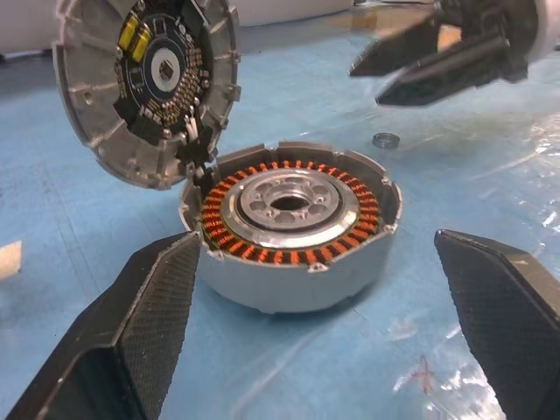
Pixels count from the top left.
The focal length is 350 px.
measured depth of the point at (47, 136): 29.2 centimetres
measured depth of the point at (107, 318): 6.2 centimetres
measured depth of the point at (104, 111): 11.3 centimetres
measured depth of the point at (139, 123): 12.9 centimetres
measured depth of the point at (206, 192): 16.7 centimetres
